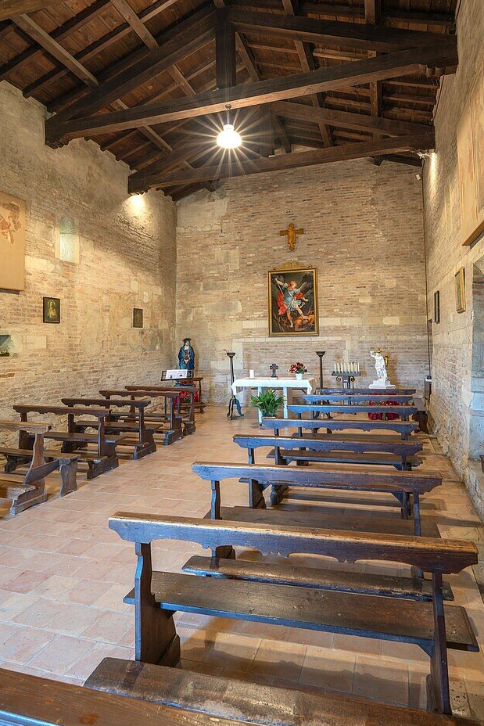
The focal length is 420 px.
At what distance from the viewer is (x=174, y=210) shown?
473 inches

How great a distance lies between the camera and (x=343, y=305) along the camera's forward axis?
416 inches

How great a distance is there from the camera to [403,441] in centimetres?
356

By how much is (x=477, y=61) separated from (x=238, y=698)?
17.1ft

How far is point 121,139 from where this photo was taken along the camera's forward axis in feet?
29.2

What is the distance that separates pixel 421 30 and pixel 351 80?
1.00 m

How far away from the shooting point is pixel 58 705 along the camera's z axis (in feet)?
3.28

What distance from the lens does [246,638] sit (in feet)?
7.33

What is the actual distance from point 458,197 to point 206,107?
4.14m

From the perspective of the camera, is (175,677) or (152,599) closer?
(175,677)

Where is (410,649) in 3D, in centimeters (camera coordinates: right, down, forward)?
(86, 146, 213)

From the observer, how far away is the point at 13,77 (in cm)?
654

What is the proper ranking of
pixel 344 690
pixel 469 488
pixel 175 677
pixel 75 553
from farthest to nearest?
pixel 469 488 → pixel 75 553 → pixel 344 690 → pixel 175 677

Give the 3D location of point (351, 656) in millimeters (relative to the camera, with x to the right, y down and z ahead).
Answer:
(545, 1460, 2082)

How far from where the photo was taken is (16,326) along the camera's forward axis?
662 centimetres

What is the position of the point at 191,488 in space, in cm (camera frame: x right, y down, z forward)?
(-54, 135, 453)

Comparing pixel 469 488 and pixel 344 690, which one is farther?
pixel 469 488

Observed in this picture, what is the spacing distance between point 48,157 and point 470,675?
8.60 meters

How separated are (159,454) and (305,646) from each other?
4.32 meters

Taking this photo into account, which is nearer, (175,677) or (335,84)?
(175,677)

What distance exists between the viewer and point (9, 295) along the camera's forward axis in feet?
21.4

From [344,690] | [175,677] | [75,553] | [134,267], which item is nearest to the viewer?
[175,677]

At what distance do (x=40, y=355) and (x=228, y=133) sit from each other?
4.78m
